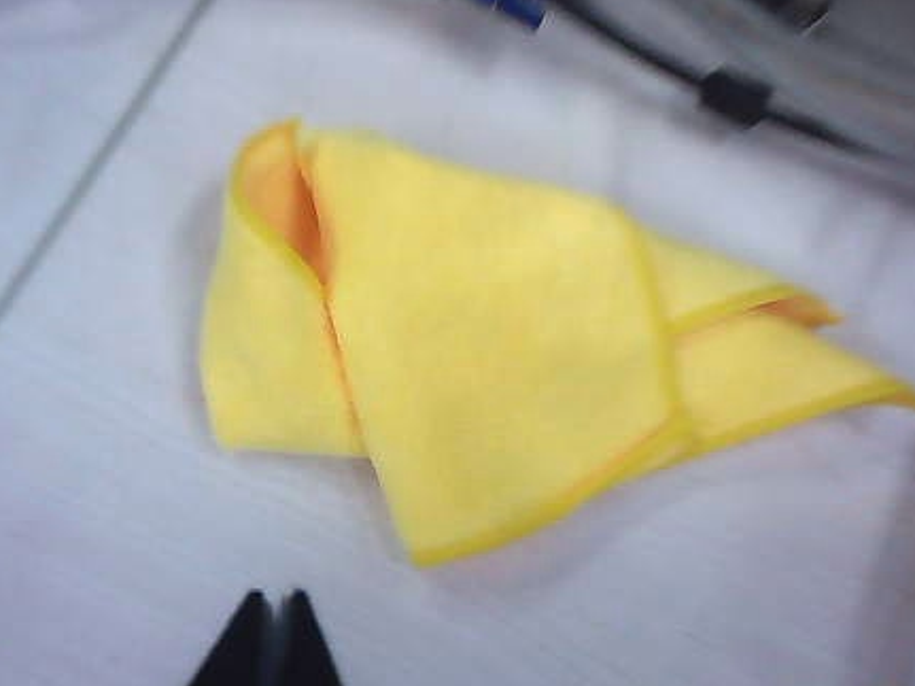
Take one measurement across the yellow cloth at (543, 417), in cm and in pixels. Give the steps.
Real size: about 11.1 cm
Opposite edges: (508, 541), (604, 202)
Size in the image = sqrt((604 - 508)^2 + (541 - 202)^2) = 352 px
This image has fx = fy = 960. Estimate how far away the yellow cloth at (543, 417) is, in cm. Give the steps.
Distance = focal length * real size / size in the image = 960 * 11.1 / 352 = 30.3 cm
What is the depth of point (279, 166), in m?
0.30
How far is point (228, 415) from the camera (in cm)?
30.8
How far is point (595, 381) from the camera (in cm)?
30.8
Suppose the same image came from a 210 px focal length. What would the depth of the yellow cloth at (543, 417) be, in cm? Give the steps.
Distance = focal length * real size / size in the image = 210 * 11.1 / 352 = 6.6 cm
